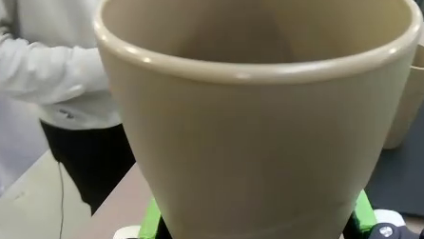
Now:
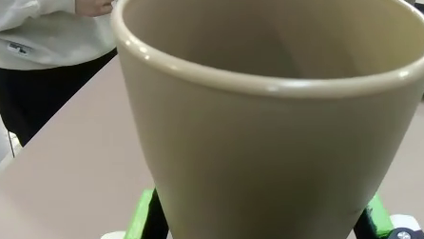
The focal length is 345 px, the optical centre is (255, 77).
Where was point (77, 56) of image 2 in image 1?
[114, 119]
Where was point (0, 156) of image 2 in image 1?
[42, 149]
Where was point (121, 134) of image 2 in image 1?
hidden
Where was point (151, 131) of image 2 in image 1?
on the gripper
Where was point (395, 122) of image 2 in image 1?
on the gripper
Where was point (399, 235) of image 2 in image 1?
on the gripper
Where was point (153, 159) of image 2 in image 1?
on the gripper
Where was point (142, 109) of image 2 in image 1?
on the gripper
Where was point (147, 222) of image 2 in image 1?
on the gripper
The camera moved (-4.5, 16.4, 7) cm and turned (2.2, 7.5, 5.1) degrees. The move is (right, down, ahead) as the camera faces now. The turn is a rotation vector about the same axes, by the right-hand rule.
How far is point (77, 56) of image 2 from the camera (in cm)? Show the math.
Match in image 1: (114, 119)
Lens distortion: too large to triangulate
Estimated depth ≈ 50.9 cm
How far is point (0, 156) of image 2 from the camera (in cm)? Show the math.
Match in image 1: (42, 149)
Lens distortion: too large to triangulate
Estimated depth ≈ 133.3 cm
